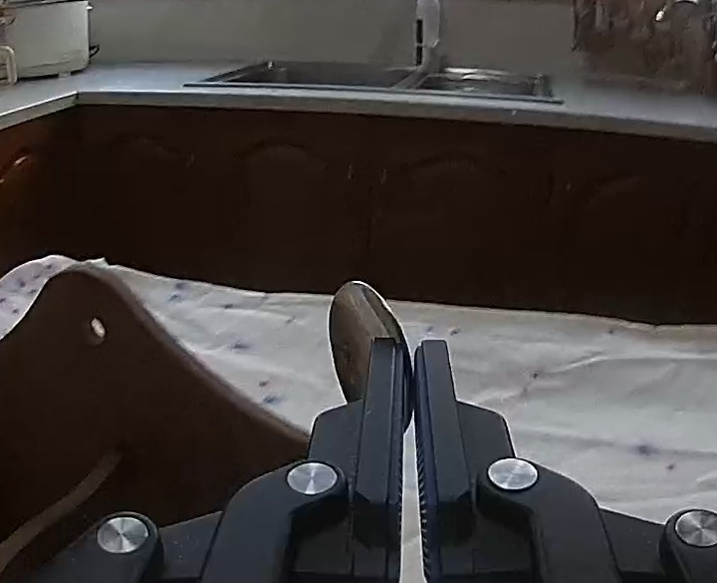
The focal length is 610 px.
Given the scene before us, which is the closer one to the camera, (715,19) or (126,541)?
(126,541)

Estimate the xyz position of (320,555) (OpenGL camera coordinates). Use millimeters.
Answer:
(-5, -35, -76)

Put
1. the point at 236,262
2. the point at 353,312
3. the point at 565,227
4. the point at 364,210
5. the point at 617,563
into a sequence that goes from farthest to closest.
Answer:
the point at 236,262
the point at 364,210
the point at 565,227
the point at 353,312
the point at 617,563

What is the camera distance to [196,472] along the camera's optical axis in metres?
0.151

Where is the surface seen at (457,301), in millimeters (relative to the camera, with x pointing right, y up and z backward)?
(204, -22, -1263)

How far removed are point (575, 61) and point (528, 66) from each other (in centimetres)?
13.2

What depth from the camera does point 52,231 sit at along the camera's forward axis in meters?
1.296

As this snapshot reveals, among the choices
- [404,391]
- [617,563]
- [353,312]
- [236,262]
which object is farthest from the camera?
[236,262]

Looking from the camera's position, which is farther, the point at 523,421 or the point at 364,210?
the point at 364,210

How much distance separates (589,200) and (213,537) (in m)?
1.139

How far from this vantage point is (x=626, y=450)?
33.6 cm

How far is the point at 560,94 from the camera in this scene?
119.3cm

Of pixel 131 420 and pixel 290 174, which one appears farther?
pixel 290 174

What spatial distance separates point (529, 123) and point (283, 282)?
62.6 centimetres

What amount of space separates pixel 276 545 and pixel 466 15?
1683mm

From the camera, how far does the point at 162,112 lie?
1239mm

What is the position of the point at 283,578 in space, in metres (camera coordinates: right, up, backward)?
(-0.009, -0.034, -0.067)

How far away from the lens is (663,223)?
1074mm

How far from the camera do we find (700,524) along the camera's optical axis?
0.068 meters

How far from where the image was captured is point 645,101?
115.5 cm

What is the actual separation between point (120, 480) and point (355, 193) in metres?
1.089

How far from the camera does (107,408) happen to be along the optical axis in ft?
0.501

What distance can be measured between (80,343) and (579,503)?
126 mm
